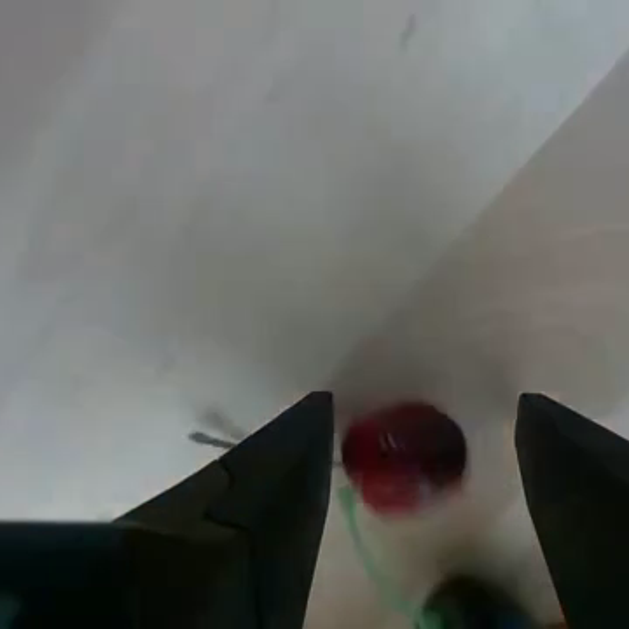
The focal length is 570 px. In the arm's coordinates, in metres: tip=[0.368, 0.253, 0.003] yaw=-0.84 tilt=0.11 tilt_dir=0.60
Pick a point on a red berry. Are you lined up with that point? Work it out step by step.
Red berry: pixel (402, 453)
Spot straight below the gripper: (411, 383)
Error right in the picture ≈ -0.002 m
Error up in the picture ≈ -0.016 m
Picture right, in the arm's axes = (cos(yaw), sin(yaw)) = (cos(-0.84), sin(-0.84)) = (0.667, -0.745)
Picture up, in the arm's axes = (-sin(yaw), cos(yaw)) = (0.745, 0.667)
Move = error right × picture right + error up × picture up = -0.002 × (0.667, -0.745) + (-0.016) × (0.745, 0.667) = (-0.013, -0.009) m
Target = tip + move = (0.368, 0.253) + (-0.013, -0.009) = (0.355, 0.244) m
Length of the move = √((-0.013)² + (-0.009)²) = 0.016 m
Lined up (within 0.02 m)? 0.016 < 0.02, so yes
